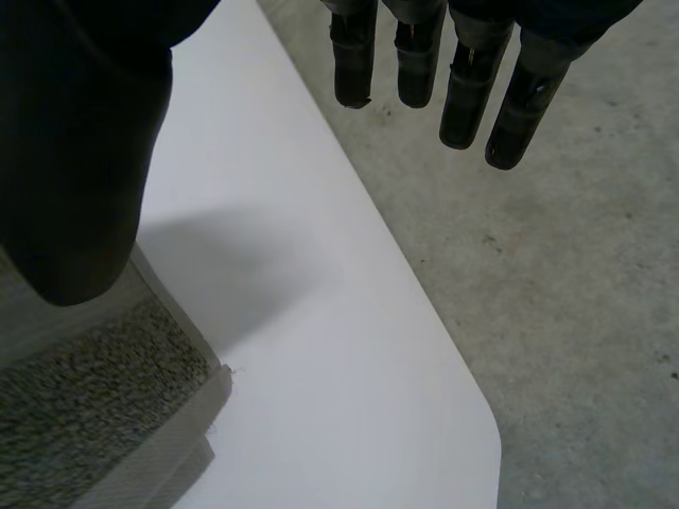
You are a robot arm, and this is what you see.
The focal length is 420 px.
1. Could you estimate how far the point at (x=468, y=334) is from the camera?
Its depth is about 557 mm.
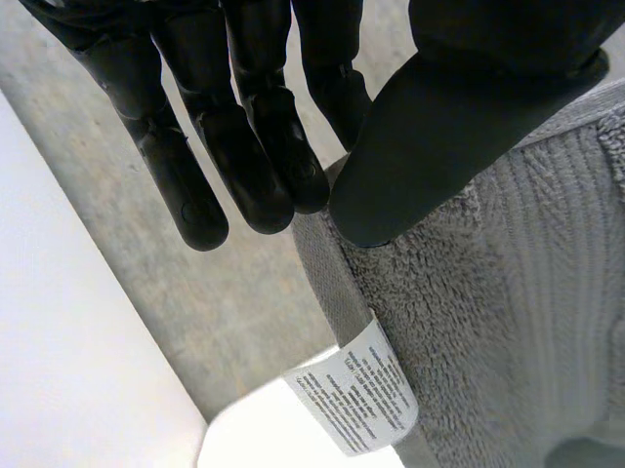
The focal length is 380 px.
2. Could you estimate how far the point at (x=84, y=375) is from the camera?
Its depth is about 482 mm.
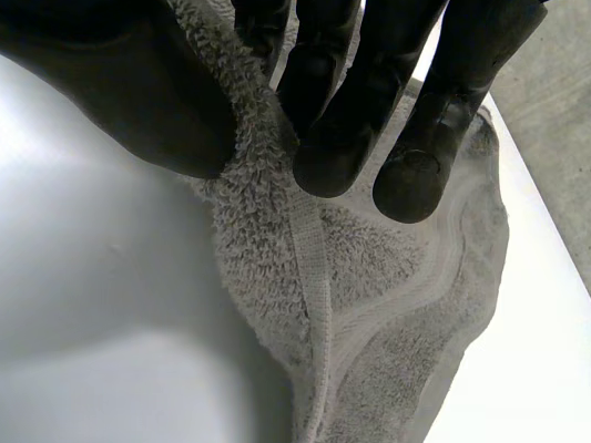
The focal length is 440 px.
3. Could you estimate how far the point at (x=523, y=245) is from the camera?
Its depth is about 527 mm.
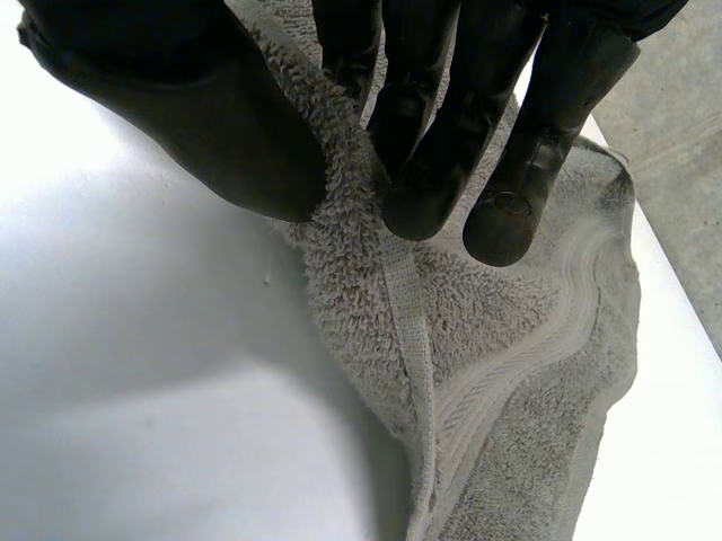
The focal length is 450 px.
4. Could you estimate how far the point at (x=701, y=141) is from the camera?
Its depth is about 569 mm.
